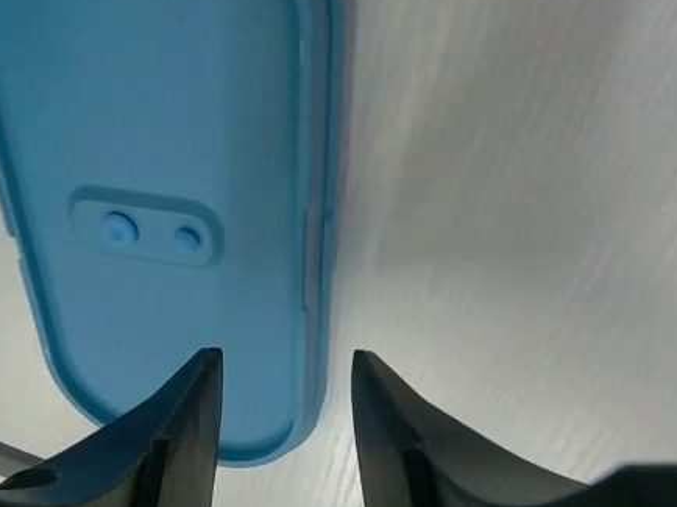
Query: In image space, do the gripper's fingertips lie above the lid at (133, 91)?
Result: no
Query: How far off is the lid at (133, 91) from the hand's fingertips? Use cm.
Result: approx. 7.8 centimeters
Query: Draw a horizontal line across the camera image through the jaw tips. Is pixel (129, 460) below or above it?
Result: below
